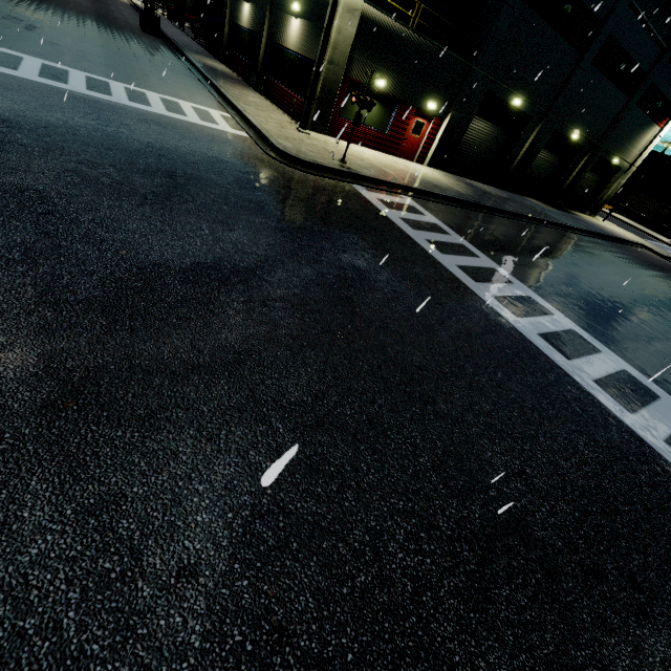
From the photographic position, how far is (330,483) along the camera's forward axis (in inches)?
127

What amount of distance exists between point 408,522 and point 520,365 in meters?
4.28

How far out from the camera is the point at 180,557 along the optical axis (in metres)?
2.41

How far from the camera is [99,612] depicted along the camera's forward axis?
81.4 inches

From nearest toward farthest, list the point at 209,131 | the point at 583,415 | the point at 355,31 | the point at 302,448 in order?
the point at 302,448 → the point at 583,415 → the point at 209,131 → the point at 355,31

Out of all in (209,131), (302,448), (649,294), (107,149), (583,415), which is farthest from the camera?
(649,294)

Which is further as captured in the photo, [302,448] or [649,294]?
[649,294]

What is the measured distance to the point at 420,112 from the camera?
17.9 meters

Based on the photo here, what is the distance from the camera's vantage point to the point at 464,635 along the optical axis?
8.68ft

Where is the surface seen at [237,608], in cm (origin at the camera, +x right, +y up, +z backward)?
(-67, -187, -230)

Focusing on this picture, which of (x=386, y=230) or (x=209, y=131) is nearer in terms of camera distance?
(x=386, y=230)

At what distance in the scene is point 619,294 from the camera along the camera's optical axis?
13344 mm

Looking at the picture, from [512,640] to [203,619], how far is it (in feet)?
8.02

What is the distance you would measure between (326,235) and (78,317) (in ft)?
17.2

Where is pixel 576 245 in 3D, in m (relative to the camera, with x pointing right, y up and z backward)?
(13.31, 4.96, -18.56)

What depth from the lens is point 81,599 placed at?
2086 mm

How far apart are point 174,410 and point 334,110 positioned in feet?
55.4

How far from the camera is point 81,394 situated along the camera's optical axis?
3.04 metres

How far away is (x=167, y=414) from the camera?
3176 millimetres

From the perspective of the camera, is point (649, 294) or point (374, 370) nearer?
point (374, 370)

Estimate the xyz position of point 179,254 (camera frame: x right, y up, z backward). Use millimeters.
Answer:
(-2409, 1257, -5191)

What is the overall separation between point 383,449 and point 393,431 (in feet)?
1.05

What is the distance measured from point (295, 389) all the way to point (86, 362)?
2109 millimetres
